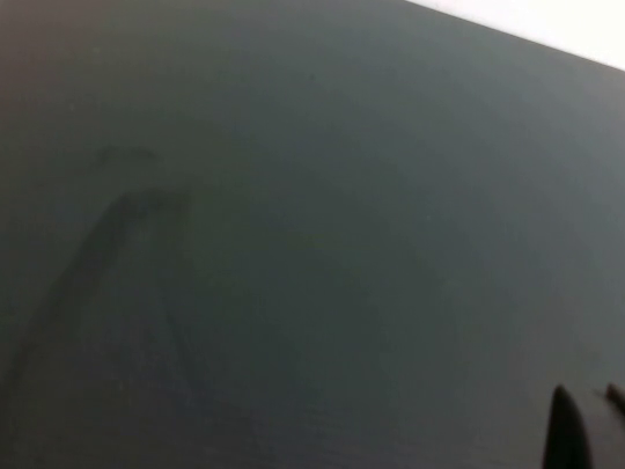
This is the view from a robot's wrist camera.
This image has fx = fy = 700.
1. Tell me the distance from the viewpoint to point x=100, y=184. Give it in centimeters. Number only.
22.9
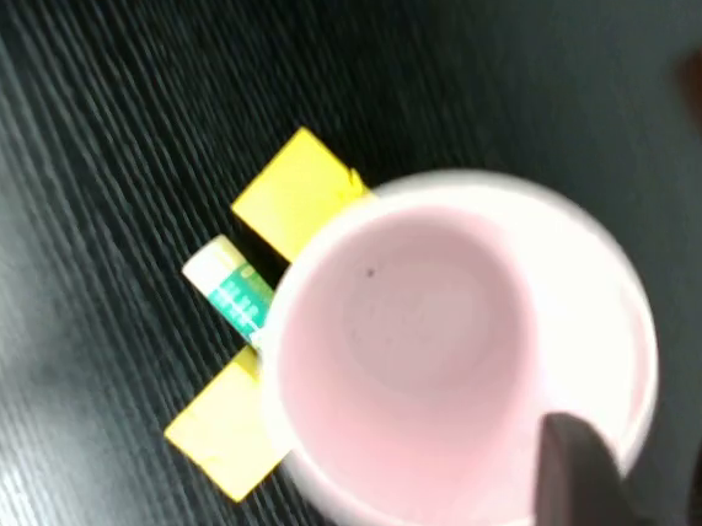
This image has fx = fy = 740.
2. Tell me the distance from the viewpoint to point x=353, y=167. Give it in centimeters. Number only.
28.7
